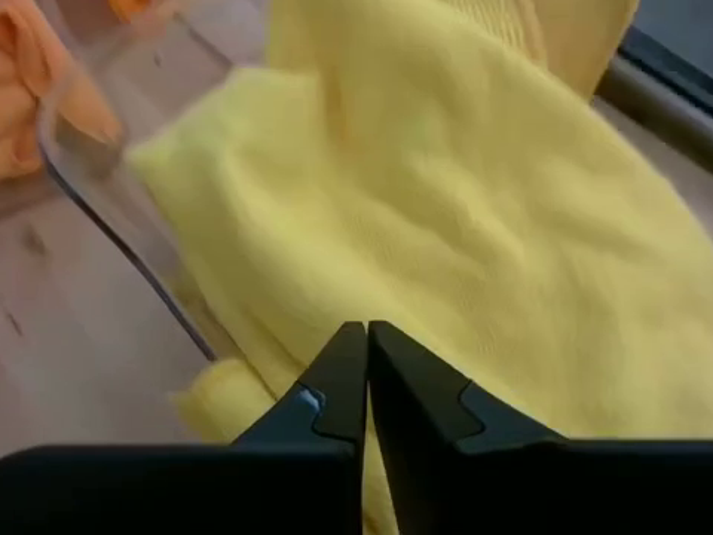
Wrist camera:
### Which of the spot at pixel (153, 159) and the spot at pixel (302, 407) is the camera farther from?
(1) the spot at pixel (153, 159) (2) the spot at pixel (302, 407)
1

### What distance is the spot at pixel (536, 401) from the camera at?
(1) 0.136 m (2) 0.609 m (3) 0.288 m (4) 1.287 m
1

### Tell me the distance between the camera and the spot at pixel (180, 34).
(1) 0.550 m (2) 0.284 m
2

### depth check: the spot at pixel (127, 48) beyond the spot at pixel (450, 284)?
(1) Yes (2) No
1

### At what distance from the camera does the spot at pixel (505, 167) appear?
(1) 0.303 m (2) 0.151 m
2

